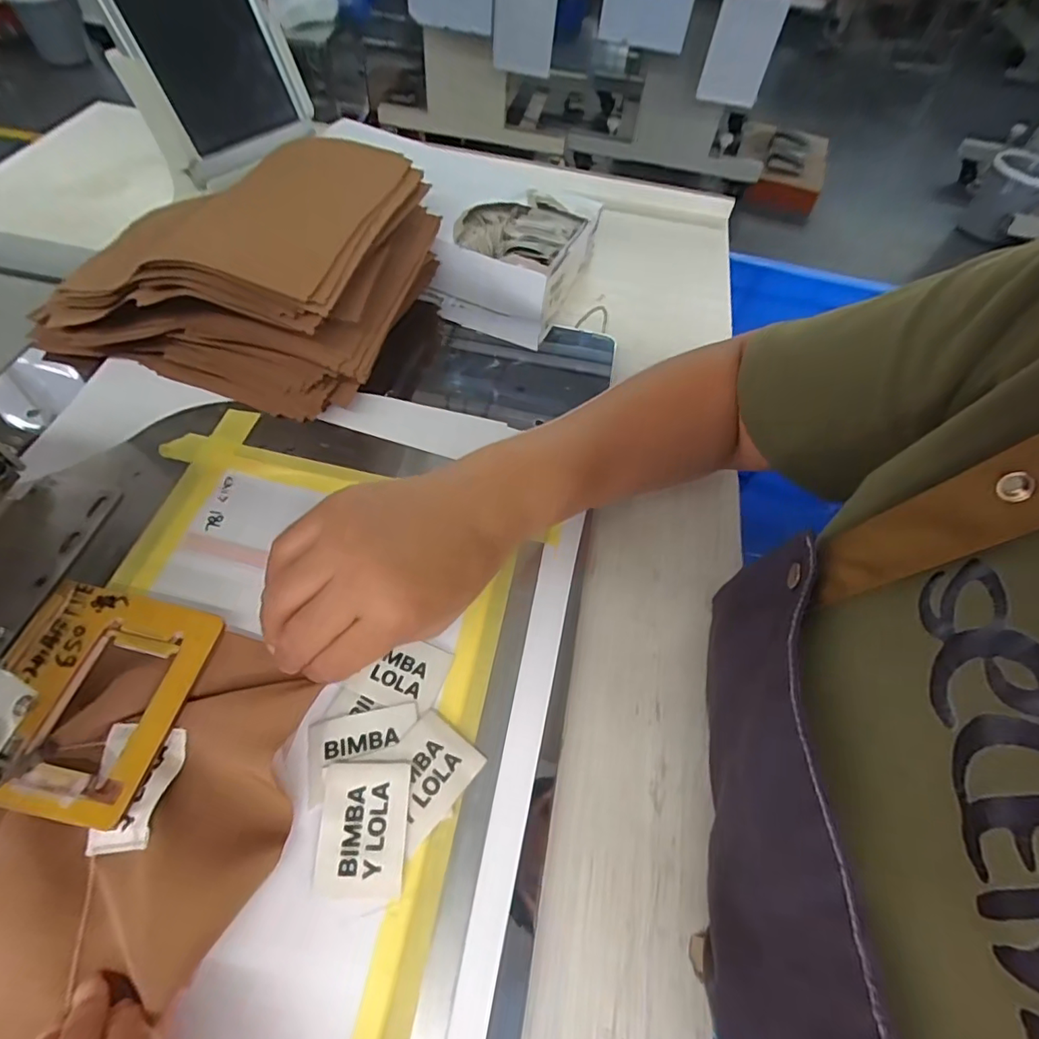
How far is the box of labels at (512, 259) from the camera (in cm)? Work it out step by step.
Edge pixels: (533, 189), (485, 334)
True span ≈ 15.5 cm
Span in the image = sqrt((533 - 485)^2 + (334 - 189)^2) = 153 px
Focal length ≈ 540 px
Depth = focal length * true span / span in the image = 540 * 15.5 / 153 = 54.7 cm
